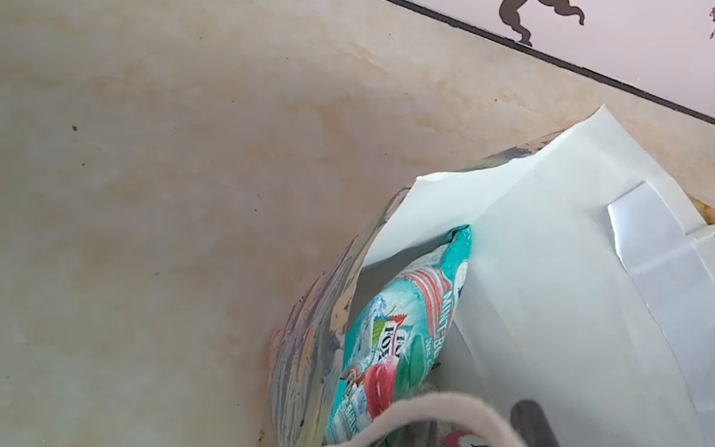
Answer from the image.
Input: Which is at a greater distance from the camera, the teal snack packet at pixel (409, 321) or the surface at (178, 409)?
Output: surface at (178, 409)
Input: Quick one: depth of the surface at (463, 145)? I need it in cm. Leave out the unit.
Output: 52.3
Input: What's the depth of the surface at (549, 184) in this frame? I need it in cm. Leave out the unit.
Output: 24.3
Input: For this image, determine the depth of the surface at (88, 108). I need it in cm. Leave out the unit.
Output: 42.1
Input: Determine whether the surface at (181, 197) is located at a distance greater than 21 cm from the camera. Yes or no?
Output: Yes
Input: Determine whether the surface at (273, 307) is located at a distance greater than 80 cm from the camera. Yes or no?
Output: No
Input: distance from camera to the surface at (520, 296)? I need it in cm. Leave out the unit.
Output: 30.2
